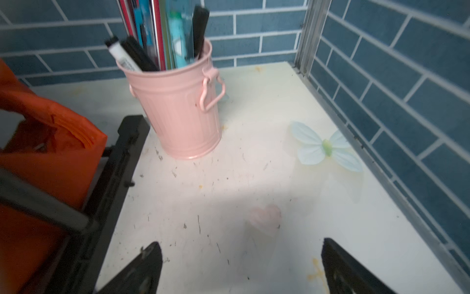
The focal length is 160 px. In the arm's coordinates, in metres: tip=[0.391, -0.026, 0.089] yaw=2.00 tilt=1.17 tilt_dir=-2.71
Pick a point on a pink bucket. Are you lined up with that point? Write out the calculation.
Pink bucket: at (178, 107)
Where the gripper would land, going straight down: (239, 269)
Error right in the picture: about -0.063 m
Error up in the picture: about 0.121 m
Picture right, in the arm's axes = (cos(yaw), sin(yaw)) = (cos(2.00), sin(2.00)) = (-0.416, 0.909)
Picture up, in the arm's axes = (-sin(yaw), cos(yaw)) = (-0.909, -0.416)
Move = error right * picture right + error up * picture up = -0.063 * (-0.416, 0.909) + 0.121 * (-0.909, -0.416) = (-0.084, -0.108) m
New position = tip + move = (0.391, -0.026) + (-0.084, -0.108) = (0.307, -0.134) m
Distance to move = sqrt((-0.084)^2 + (-0.108)^2) = 0.137 m
Lined up (within 0.02 m)? 0.137 >= 0.02, so no
